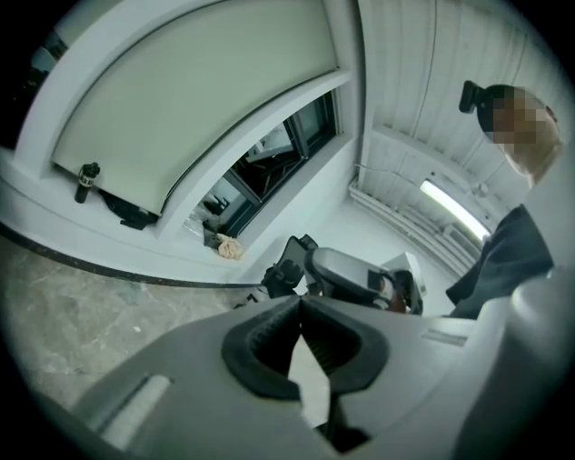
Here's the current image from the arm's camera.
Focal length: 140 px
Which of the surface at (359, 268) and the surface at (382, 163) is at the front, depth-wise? Of the surface at (359, 268) and the surface at (382, 163), the one in front from the camera's view is the surface at (359, 268).
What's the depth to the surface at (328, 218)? The camera sees the surface at (328, 218) at a depth of 2.59 meters.
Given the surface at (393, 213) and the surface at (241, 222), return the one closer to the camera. Of the two, the surface at (393, 213) and the surface at (241, 222), the one nearest the camera is the surface at (241, 222).
